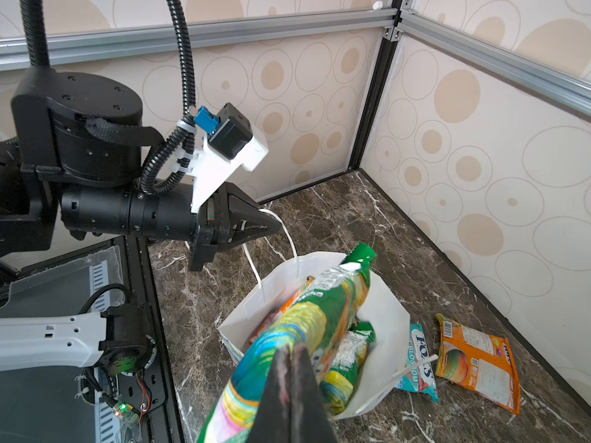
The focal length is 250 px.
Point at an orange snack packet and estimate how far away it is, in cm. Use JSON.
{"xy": [477, 360], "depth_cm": 50.5}
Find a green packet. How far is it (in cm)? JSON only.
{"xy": [339, 383], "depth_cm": 36.1}
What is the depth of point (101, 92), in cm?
17.6
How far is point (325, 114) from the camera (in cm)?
73.2
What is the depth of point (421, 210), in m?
0.748
